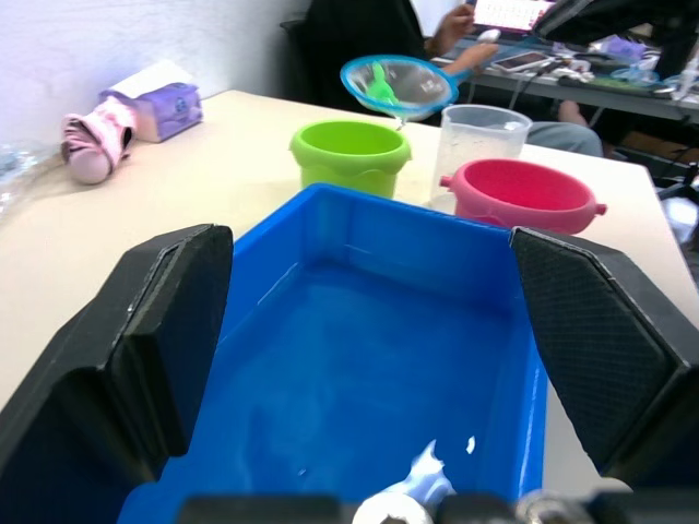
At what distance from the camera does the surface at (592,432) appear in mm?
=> 71 mm or so.
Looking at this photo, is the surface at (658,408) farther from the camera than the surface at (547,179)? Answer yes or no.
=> no
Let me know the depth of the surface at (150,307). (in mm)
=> Maybe 62 mm.
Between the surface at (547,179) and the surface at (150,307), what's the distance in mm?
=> About 403 mm.
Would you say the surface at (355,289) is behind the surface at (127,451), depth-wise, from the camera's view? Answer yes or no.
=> yes
